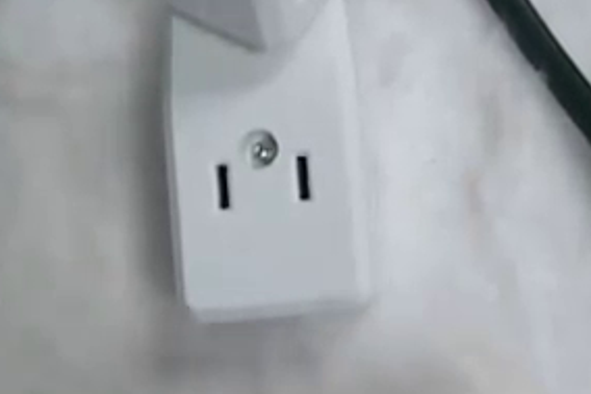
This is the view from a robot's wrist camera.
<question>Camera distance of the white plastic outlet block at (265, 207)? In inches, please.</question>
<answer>That's 5.3in.</answer>
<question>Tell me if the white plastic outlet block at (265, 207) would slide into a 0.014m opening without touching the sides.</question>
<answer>No</answer>
